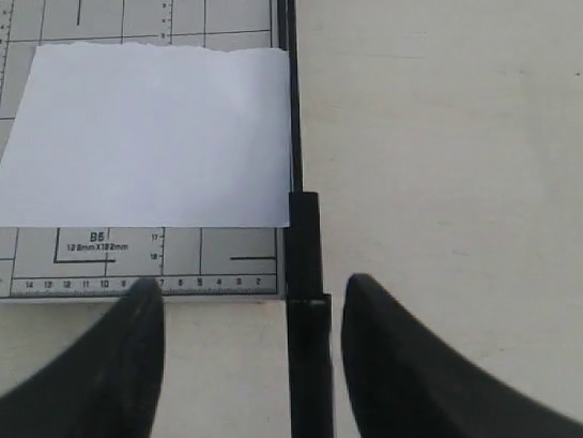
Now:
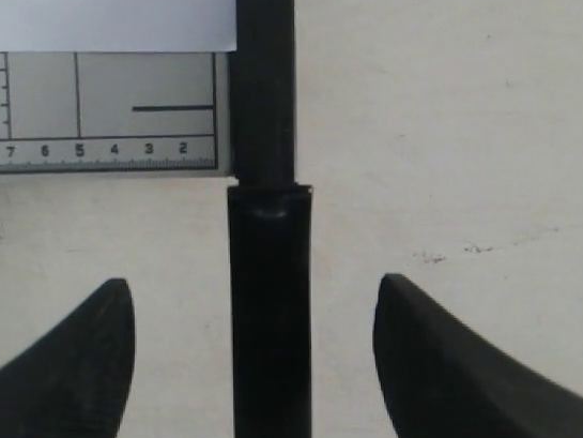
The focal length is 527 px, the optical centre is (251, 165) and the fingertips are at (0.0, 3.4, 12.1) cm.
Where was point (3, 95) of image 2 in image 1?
[160, 250]
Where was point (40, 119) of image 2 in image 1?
[179, 264]
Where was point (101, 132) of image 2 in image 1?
[212, 271]
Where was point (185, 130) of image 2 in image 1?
[259, 271]
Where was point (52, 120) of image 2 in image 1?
[186, 265]
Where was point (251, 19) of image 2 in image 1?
[297, 210]
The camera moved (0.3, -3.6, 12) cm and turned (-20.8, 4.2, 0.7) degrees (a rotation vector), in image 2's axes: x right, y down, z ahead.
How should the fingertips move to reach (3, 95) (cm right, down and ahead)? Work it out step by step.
In image 1: (160, 250)
Lens distortion: small
Without the rotation = (160, 250) rotated by (20.8, -4.2, -0.7) degrees = (118, 58)
Disparity in x = 118 − 3 = 115 px
Pixels from centre = 118 − 251 = -133 px
Depth = (focal length × move right − pixels from centre × move ahead) ÷ disparity = (527 × 0.3 − (-133) × 12) ÷ 115 = (158.1 − (-1596)) ÷ 115 = 1754.1 ÷ 115 = 15.3 cm
Right of the camera = (x − centre x) × depth ÷ focal length = (3 − 251) × 15.3 ÷ 527 = -7.2 cm
Down from the camera = (y − centre y) × depth ÷ focal length = (95 − 165) × 15.3 ÷ 527 = -2.0 cm
From the fingertips = (right, down, depth) − fingertips = (-7.2, -2.0, 15.3) − (0.0, 3.4, 12.1) = (-7.2, -5.4, 3.2) cm
Would closing now pinch that exact spot? no
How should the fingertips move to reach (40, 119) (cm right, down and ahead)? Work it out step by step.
In image 1: (179, 264)
Lens distortion: small
Without the rotation = (179, 264) rotated by (20.8, -4.2, -0.7) degrees = (139, 72)
Disparity in x = 139 − 40 = 99 px
Pixels from centre = 139 − 251 = -112 px
Depth = (focal length × move right − pixels from centre × move ahead) ÷ disparity = (527 × 0.3 − (-112) × 12) ÷ 99 = (158.1 − (-1344)) ÷ 99 = 1502.1 ÷ 99 = 15.2 cm
Right of the camera = (x − centre x) × depth ÷ focal length = (40 − 251) × 15.2 ÷ 527 = -6.1 cm
Down from the camera = (y − centre y) × depth ÷ focal length = (119 − 165) × 15.2 ÷ 527 = -1.3 cm
From the fingertips = (right, down, depth) − fingertips = (-6.1, -1.3, 15.2) − (0.0, 3.4, 12.1) = (-6.1, -4.7, 3.1) cm
Would closing now pinch that exact spot? no
